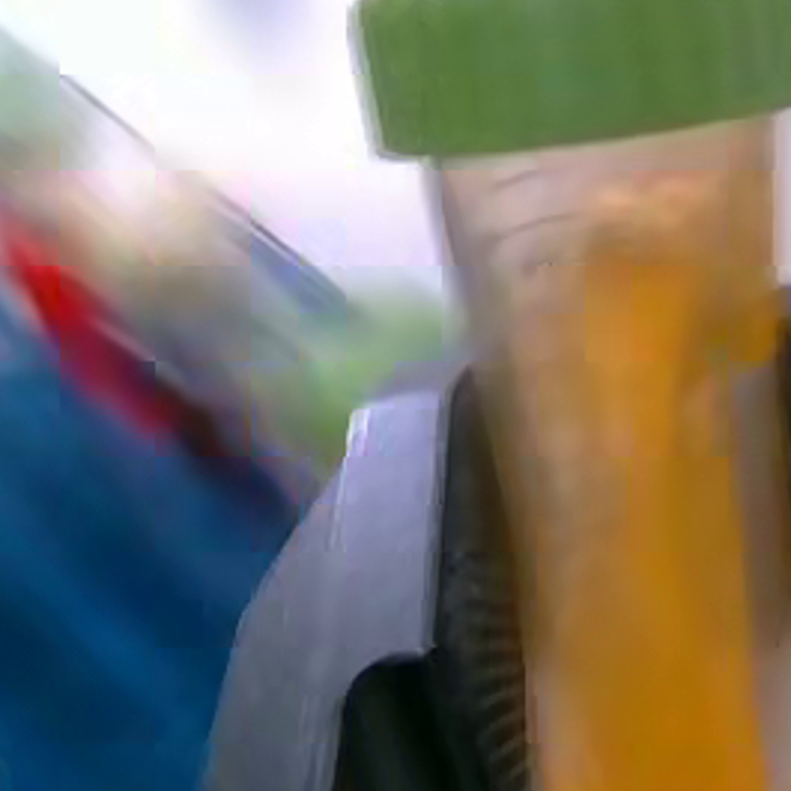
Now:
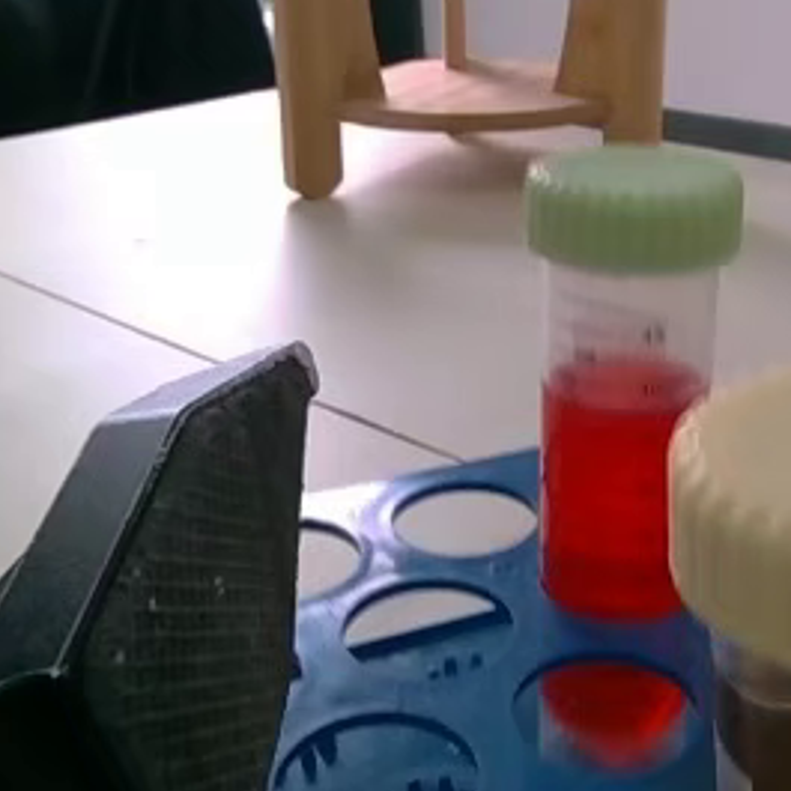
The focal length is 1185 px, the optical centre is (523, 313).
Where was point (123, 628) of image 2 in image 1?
on the gripper
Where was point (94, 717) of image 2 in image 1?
on the gripper
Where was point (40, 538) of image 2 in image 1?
on the gripper
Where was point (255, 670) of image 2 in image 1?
on the gripper
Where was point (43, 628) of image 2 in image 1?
on the gripper
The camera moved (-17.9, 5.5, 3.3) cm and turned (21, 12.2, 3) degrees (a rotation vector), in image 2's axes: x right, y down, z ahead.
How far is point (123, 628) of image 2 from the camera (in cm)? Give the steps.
Match in image 1: it moves with the camera, so can't triangulate
Estimated depth ≈ 6.5 cm
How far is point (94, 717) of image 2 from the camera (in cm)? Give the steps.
Match in image 1: it moves with the camera, so can't triangulate
Estimated depth ≈ 6.1 cm
